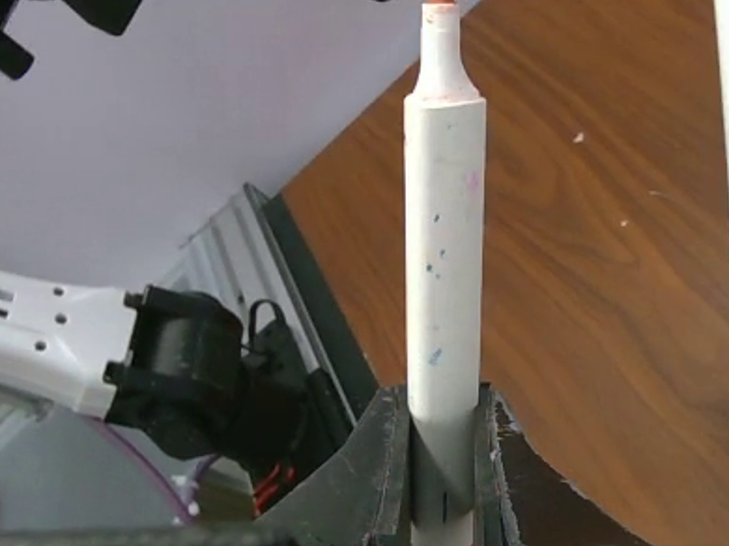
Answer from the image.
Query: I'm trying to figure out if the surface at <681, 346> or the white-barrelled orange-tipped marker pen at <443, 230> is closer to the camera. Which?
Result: white-barrelled orange-tipped marker pen at <443, 230>
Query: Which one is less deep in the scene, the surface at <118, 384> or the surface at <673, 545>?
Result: surface at <673, 545>
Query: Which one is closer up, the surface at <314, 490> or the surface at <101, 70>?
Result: surface at <314, 490>
